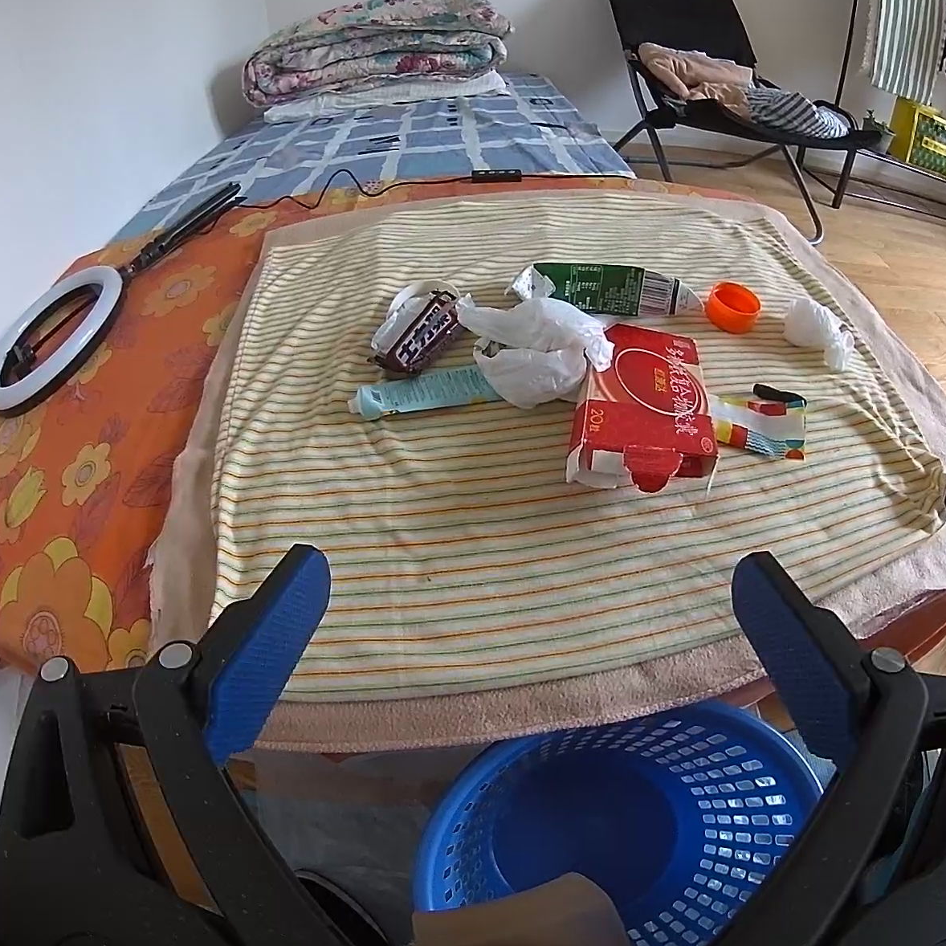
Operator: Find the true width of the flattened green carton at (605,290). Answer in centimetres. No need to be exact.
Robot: 4 cm
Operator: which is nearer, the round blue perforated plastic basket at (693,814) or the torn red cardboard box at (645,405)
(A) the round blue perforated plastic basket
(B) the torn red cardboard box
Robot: (B)
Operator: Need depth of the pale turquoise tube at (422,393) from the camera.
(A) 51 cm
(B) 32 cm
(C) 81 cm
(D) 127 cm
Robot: (B)
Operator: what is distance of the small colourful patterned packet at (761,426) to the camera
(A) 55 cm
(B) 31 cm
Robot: (B)
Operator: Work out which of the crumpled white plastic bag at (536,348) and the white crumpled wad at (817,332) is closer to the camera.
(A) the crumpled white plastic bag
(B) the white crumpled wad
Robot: (A)
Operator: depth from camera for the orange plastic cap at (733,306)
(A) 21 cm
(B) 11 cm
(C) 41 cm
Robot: (C)
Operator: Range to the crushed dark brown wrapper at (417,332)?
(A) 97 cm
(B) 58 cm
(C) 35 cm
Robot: (C)
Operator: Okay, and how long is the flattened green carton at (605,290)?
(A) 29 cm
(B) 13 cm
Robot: (B)
